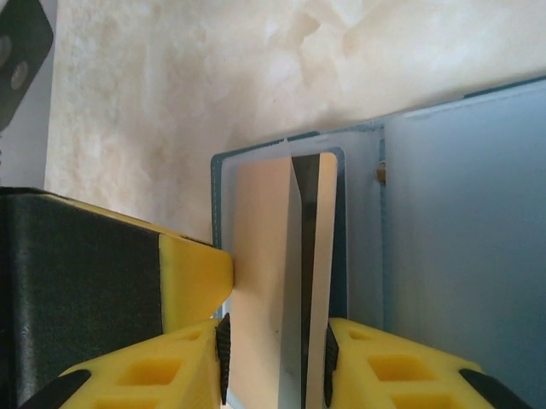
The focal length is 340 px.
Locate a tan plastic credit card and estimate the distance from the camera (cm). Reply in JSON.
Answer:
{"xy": [260, 256], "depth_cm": 11.2}

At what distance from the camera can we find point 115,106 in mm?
239

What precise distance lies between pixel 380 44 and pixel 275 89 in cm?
4.3

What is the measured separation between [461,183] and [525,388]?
0.046 m

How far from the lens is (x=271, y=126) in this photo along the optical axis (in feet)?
0.420

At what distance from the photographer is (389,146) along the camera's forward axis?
95mm

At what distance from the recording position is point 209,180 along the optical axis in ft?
0.514

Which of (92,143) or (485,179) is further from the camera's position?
(92,143)

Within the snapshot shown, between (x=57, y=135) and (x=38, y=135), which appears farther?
(x=38, y=135)

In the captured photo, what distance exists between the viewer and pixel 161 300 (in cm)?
9.1

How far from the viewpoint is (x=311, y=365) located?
0.089 metres

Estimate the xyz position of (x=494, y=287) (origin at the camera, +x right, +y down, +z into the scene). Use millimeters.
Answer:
(50, 18, 75)

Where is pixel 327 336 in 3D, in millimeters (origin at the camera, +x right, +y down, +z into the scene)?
(14, 33, 86)

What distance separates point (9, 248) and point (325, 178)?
3.06 inches

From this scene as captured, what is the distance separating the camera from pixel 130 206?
21.9 centimetres

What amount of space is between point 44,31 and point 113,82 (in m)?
0.129

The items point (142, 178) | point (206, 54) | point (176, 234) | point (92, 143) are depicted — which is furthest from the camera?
point (92, 143)

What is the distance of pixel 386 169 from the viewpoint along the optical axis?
9.5 centimetres
